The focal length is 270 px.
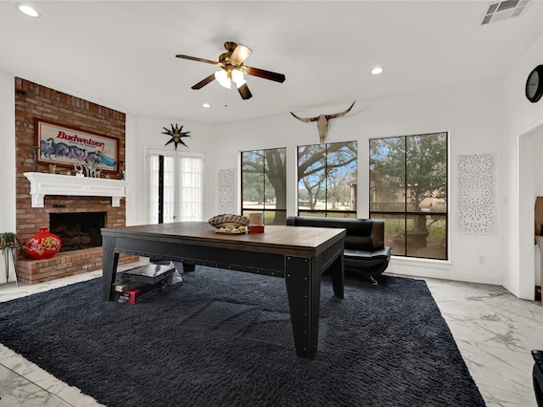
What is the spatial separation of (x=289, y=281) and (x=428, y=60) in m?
2.98

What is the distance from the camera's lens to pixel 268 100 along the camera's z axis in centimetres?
428

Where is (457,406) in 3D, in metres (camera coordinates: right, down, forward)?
(0.94, 1.03, 1.39)

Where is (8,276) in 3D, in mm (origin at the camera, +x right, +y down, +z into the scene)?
(-3292, 911, 3299)

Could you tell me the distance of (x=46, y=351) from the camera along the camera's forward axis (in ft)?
6.00

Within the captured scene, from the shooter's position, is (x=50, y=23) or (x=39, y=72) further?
(x=39, y=72)

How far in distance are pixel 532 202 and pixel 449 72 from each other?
1769 mm

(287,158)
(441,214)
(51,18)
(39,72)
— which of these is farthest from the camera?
(287,158)

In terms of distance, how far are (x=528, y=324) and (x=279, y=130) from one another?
13.5ft

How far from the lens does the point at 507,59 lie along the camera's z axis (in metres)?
3.05

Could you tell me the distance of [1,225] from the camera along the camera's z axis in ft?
10.8

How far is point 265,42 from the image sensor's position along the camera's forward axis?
2657mm

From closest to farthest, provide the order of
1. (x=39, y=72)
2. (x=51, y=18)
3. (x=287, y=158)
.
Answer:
(x=51, y=18) < (x=39, y=72) < (x=287, y=158)

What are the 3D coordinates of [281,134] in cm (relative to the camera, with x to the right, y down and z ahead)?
(18, -128, 497)

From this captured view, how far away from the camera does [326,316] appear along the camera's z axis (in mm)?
2432

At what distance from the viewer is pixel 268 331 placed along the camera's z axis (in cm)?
215

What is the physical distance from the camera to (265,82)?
361 cm

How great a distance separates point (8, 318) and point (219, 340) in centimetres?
194

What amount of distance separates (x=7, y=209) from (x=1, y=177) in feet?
1.35

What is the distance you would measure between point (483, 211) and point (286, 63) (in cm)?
319

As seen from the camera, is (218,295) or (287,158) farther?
(287,158)

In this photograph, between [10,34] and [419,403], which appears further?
[10,34]

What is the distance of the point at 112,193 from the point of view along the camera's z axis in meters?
4.47
